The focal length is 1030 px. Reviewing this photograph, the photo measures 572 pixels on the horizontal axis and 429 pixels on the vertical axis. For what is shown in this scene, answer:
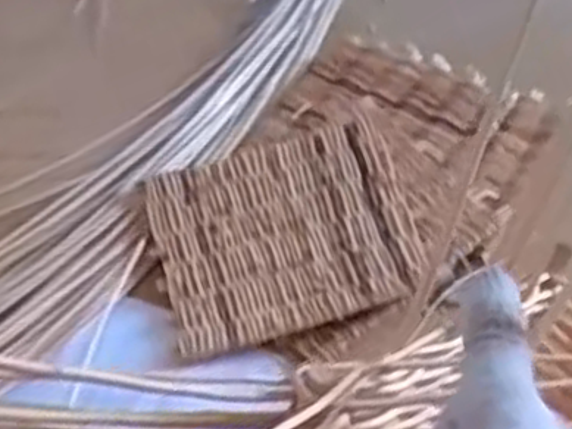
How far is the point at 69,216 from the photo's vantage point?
120.5cm

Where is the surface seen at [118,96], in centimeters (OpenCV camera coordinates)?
(-26.5, -18.7, 162.8)

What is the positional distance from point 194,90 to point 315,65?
166mm

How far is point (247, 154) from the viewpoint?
1227 millimetres

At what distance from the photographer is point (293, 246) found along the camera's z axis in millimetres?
1145

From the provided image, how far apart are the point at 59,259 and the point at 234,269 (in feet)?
0.67

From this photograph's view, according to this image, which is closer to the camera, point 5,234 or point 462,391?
point 462,391

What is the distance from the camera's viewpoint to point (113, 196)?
1.22 metres

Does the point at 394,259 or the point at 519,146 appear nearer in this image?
the point at 394,259

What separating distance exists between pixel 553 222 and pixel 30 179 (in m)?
0.90

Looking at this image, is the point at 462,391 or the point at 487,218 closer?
the point at 462,391

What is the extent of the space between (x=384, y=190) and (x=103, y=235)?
1.072 ft

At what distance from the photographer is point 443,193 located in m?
1.19

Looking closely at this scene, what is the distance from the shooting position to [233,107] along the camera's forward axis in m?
1.34

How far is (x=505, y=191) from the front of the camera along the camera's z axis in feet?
4.00

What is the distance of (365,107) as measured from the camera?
1.27m

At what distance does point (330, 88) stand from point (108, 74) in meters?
0.44

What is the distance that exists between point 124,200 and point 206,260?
5.30 inches

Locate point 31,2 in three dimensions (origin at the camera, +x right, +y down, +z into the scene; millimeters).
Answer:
(-379, -317, 1537)

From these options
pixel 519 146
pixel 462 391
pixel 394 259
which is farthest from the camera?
pixel 519 146

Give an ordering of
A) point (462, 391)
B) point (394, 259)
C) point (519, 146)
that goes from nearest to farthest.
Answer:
1. point (462, 391)
2. point (394, 259)
3. point (519, 146)

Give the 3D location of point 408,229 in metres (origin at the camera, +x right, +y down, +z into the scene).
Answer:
(0.137, 0.017, 1.152)

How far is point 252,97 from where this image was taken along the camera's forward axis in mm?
1362
